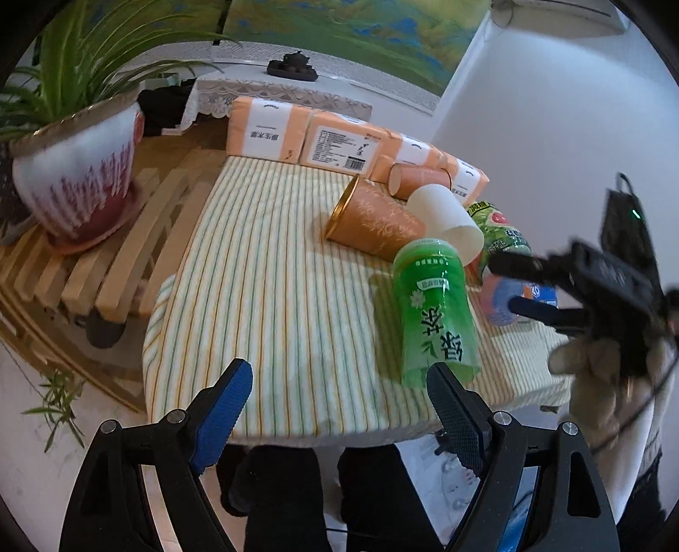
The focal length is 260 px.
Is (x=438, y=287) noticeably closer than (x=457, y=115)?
Yes

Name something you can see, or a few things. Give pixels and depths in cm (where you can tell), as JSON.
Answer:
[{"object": "potted plant", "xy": [78, 178]}, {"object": "white cup", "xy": [446, 216], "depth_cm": 26.6}, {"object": "striped tablecloth", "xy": [275, 276], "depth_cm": 22.2}, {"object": "orange patterned cup", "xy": [373, 220], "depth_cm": 23.4}, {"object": "green tea cup", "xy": [433, 308], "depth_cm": 18.0}]

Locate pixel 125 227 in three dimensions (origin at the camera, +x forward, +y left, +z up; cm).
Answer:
(22.5, 24.5, 5.9)

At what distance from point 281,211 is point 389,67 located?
1623mm

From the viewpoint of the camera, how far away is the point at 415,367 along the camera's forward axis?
164 mm

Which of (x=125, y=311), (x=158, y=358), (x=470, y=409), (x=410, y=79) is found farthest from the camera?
(x=410, y=79)

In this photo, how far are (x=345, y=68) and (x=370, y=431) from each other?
5.793ft

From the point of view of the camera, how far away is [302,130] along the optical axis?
326mm

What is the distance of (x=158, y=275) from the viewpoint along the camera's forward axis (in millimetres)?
207

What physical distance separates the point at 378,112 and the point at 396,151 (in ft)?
4.79

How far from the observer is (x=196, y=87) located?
27.34 inches

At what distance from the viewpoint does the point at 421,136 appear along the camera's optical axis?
5.436 feet

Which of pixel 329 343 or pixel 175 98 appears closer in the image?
pixel 329 343

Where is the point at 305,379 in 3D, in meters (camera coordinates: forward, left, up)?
(0.173, 0.024, -0.072)

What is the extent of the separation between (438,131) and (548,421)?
184.7 cm

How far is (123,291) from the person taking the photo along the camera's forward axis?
18.4 centimetres

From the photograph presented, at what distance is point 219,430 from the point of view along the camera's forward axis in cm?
7.5

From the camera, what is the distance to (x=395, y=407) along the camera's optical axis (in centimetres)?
17.7
